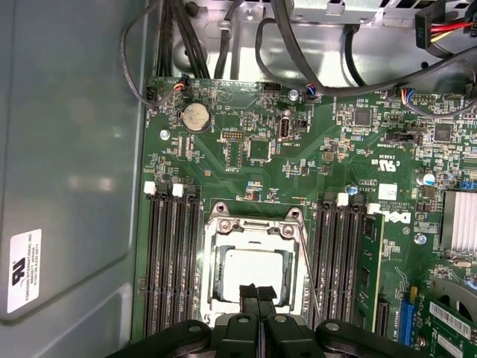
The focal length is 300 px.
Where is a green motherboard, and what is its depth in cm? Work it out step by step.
Position in the image: (352, 162)
Edges: (139, 208), (442, 224)
Apparent size = sqrt((442 - 139)^2 + (224 - 208)^2) = 303 px
Real size: about 22.6 cm
Distance from the camera = focal length * real size / apparent size = 300 * 22.6 / 303 = 22.4 cm
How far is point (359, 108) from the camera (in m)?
0.22
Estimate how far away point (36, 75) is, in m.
0.12
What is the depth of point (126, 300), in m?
0.22
